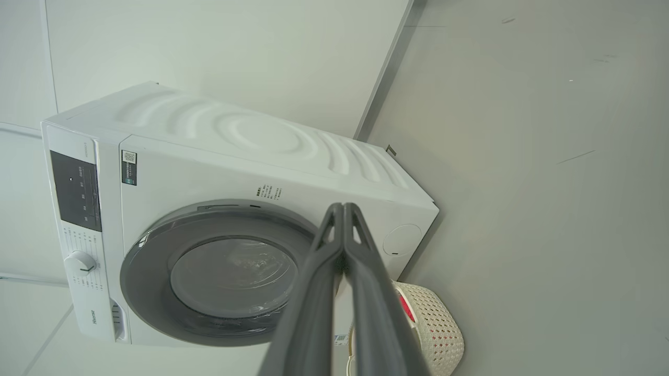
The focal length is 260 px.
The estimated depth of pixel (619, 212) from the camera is 13.0 inches.
